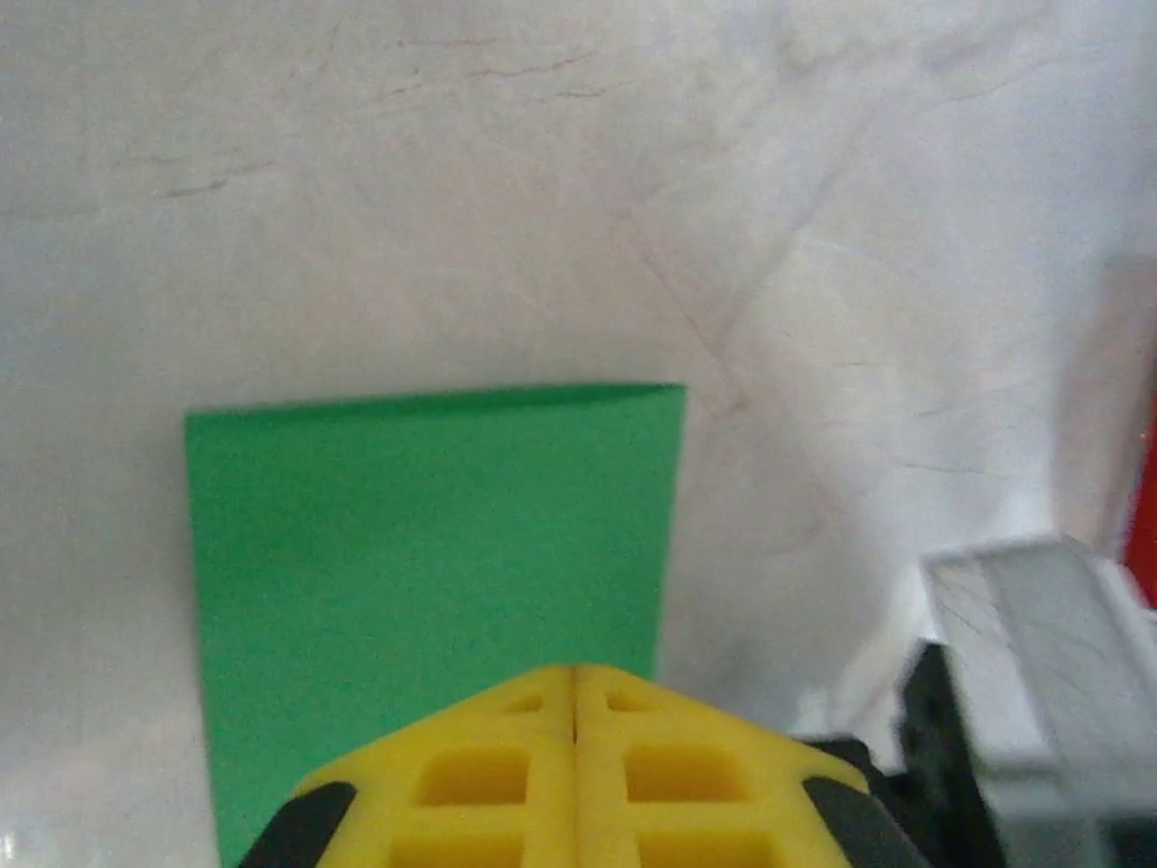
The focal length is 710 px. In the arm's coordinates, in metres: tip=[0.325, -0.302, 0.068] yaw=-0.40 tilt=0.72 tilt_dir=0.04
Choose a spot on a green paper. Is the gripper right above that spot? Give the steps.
Green paper: at (404, 552)
Spot straight below the gripper: (413, 597)
Error right in the image ≈ -0.001 m
Error up in the image ≈ 0.008 m
Image right, in the arm's axes = (cos(yaw), sin(yaw)) = (cos(-0.40), sin(-0.40)) = (0.921, -0.389)
Image up, in the arm's axes = (-sin(yaw), cos(yaw)) = (0.389, 0.921)
Move = error right × image right + error up × image up = -0.001 × (0.921, -0.389) + 0.008 × (0.389, 0.921) = (0.002, 0.008) m
Goal = tip + move = (0.325, -0.302) + (0.002, 0.008) = (0.327, -0.294) m
Distance to move = √(0.002² + 0.008²) = 0.008 m
Lined up (within 0.02 m)? 0.008 < 0.02, so yes
